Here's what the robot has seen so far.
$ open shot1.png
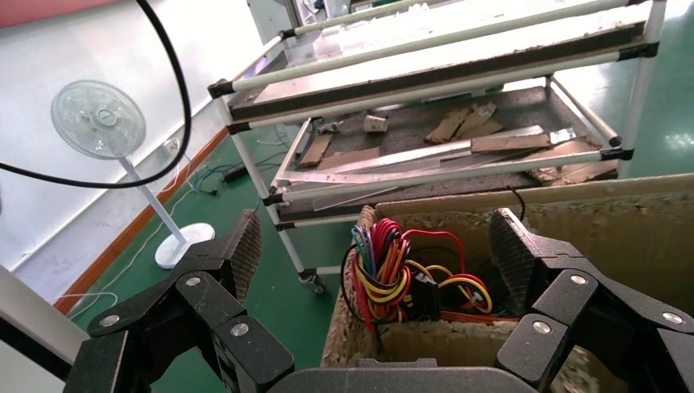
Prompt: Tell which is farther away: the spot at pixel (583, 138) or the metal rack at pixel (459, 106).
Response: metal rack at pixel (459, 106)

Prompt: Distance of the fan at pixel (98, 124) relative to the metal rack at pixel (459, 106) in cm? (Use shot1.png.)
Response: 157

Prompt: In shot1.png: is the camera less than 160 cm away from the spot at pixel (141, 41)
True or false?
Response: false

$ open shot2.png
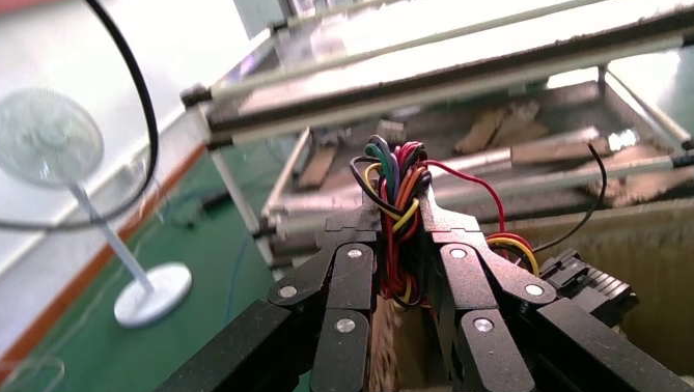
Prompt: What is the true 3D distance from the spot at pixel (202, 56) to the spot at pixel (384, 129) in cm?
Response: 233

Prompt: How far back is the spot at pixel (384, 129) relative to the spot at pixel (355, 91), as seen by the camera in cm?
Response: 65

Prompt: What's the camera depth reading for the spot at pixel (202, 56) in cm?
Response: 344

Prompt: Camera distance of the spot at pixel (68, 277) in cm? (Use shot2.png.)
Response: 221

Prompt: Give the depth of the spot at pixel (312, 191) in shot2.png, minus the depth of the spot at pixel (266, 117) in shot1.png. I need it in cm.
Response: 41

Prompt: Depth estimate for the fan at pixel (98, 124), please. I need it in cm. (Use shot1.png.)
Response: 150

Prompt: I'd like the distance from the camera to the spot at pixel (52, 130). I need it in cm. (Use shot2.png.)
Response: 158

